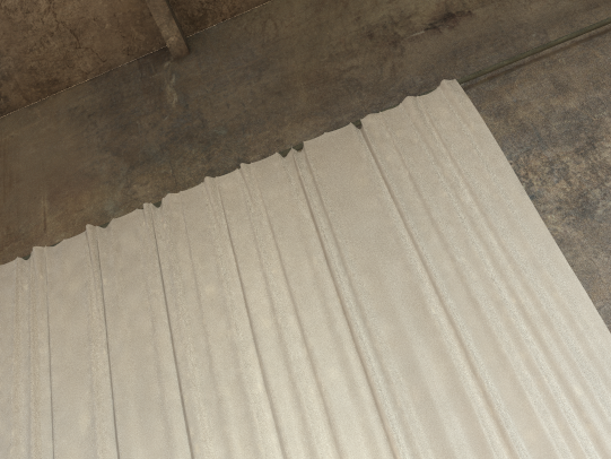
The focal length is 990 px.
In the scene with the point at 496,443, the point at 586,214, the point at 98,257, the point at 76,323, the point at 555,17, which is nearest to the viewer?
the point at 496,443

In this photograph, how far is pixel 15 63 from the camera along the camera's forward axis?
11296 mm

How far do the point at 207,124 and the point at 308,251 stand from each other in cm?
258

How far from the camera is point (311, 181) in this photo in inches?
351

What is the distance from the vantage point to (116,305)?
27.7 ft

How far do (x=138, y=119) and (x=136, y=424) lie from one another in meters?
4.24

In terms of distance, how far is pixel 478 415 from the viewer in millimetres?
6581

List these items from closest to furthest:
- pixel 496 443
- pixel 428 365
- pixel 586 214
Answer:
pixel 496 443 < pixel 428 365 < pixel 586 214

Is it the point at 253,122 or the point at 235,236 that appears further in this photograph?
the point at 253,122

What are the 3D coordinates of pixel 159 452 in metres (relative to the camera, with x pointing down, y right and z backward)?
(1.65, -1.08, -7.21)

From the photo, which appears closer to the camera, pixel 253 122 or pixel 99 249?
pixel 99 249

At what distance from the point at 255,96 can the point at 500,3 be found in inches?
101

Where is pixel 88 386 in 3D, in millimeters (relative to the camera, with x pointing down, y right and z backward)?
(1269, -1763, -7910)

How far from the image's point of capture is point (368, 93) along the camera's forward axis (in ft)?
32.0

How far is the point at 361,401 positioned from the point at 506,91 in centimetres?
353

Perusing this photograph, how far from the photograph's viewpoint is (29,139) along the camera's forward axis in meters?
11.1

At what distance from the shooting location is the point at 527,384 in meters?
6.66

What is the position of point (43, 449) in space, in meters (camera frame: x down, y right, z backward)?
(1.73, -2.07, -7.63)

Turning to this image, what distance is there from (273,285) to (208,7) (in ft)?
14.9

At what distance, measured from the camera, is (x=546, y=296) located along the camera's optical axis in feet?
23.5

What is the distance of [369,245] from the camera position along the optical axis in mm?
8037

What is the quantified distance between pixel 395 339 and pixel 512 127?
2494 mm

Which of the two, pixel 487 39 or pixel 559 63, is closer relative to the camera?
pixel 559 63
